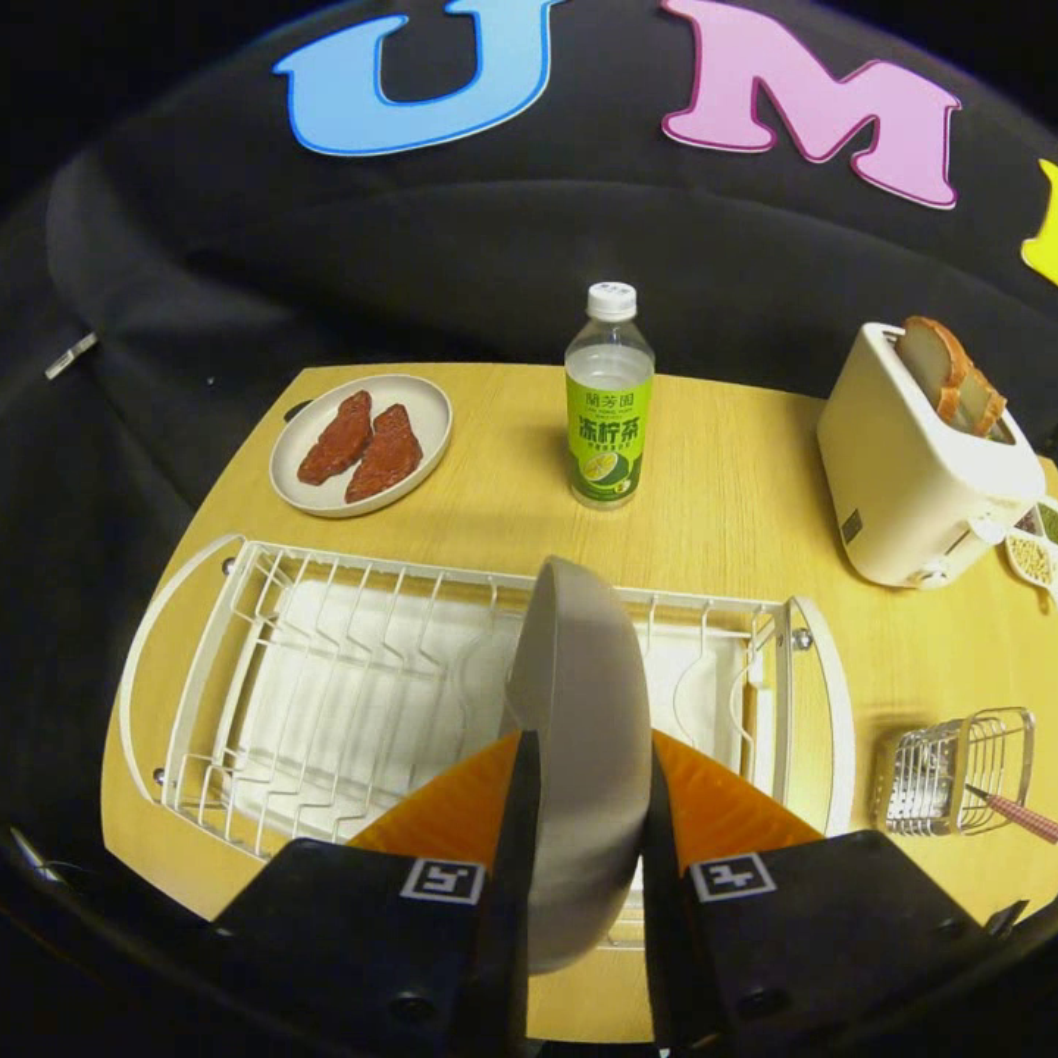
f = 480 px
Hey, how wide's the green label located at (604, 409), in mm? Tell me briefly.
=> The green label located at (604, 409) is approximately 55 mm in width.
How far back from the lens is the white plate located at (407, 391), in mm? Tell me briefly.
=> The white plate located at (407, 391) lies at roughly 482 mm from the camera.
